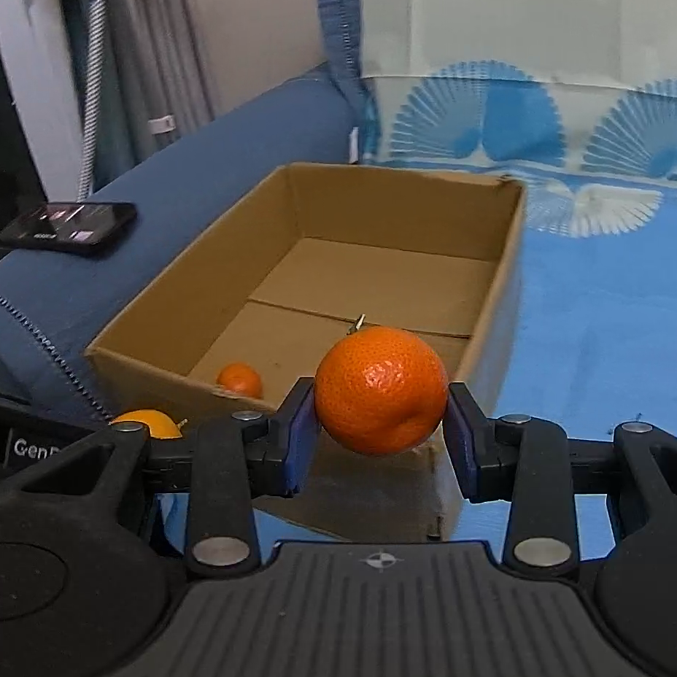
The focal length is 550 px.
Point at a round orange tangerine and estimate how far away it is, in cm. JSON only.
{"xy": [381, 392], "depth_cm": 12.4}
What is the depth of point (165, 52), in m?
1.03
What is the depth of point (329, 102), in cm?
81.4
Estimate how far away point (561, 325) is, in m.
0.55
